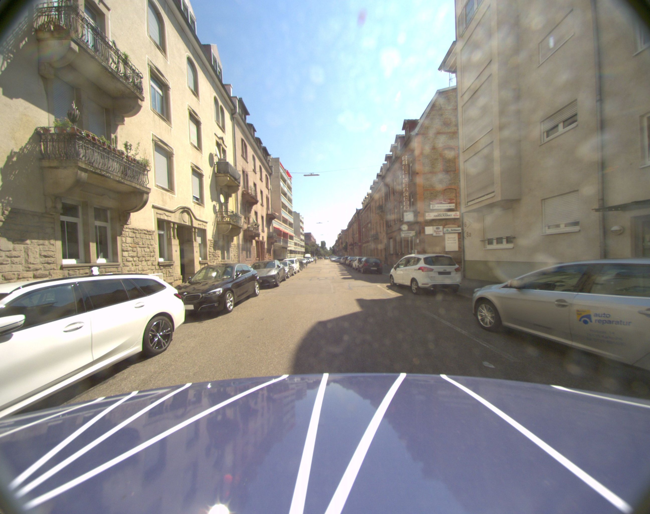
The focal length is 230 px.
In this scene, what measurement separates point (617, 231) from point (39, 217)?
15403 millimetres

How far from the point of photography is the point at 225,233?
16.8m

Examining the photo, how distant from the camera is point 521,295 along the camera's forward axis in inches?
147

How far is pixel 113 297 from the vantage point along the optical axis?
3481mm

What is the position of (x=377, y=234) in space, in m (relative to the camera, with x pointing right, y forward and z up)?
(8.37, 37.03, 4.08)

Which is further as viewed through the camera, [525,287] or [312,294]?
[312,294]

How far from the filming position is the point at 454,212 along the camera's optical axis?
19464 mm

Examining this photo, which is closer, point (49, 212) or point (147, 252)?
point (49, 212)

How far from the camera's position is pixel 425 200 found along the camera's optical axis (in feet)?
64.4

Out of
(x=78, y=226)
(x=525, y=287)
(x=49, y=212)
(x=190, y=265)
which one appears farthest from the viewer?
(x=190, y=265)

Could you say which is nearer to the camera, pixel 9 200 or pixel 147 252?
pixel 9 200

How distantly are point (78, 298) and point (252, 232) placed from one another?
20281 mm

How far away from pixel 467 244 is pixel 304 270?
65.6 feet

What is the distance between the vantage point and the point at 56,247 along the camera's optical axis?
6495mm

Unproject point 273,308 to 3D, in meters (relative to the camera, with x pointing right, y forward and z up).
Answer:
(-1.78, 7.65, -1.64)

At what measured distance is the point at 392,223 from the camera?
29348 millimetres

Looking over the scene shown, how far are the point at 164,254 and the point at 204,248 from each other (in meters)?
3.65

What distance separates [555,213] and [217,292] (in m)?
11.2

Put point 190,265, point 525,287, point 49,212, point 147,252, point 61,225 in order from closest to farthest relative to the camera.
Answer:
point 525,287 < point 49,212 < point 61,225 < point 147,252 < point 190,265

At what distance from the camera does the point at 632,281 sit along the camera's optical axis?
2585 millimetres

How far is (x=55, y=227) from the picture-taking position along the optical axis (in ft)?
21.3

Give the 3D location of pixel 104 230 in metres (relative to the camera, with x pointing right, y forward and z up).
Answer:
(-8.05, 8.28, 1.04)

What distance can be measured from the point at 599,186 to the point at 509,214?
139 inches
